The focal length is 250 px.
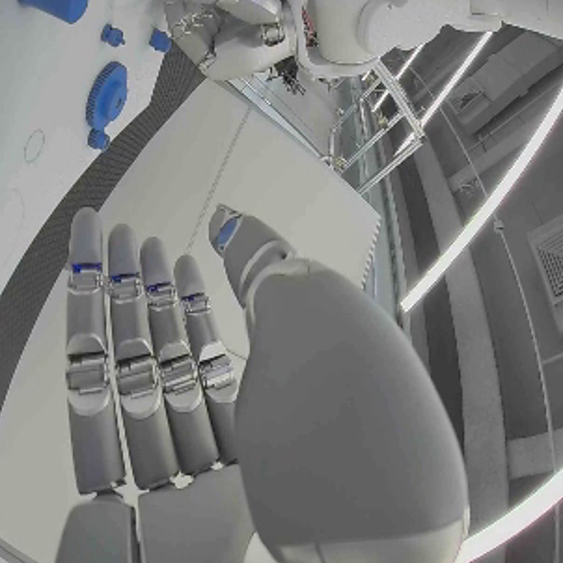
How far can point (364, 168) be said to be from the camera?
3008 millimetres

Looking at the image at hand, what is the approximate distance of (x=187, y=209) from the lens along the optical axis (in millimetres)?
1168

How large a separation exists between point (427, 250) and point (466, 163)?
3.050 feet

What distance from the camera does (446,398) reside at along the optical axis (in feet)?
6.313

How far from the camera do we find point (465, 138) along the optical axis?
2393mm

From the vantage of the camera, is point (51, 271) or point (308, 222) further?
point (308, 222)

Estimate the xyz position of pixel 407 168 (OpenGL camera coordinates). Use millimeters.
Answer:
(1659, 1213, -3011)

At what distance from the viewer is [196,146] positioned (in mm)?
1172

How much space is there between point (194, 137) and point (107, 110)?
3.558 feet

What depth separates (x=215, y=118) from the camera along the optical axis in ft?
3.936

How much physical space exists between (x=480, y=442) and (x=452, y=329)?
90.9 centimetres

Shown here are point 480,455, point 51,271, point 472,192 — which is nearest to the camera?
point 51,271

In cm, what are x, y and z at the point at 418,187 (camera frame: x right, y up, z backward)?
(167.8, 94.8, -279.0)

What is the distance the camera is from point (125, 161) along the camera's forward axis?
15.44 inches

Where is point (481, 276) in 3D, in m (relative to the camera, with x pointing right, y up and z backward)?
(1.910, 0.080, -1.980)

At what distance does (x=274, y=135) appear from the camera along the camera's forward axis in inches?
51.21

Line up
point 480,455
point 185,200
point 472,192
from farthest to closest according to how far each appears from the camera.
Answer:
point 472,192 > point 480,455 > point 185,200

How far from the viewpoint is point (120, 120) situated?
0.913 feet

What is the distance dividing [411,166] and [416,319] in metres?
1.692

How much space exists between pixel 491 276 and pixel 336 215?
5.502ft

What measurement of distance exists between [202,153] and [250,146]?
25.3cm

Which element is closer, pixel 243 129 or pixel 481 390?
pixel 243 129

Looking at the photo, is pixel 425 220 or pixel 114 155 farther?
pixel 425 220
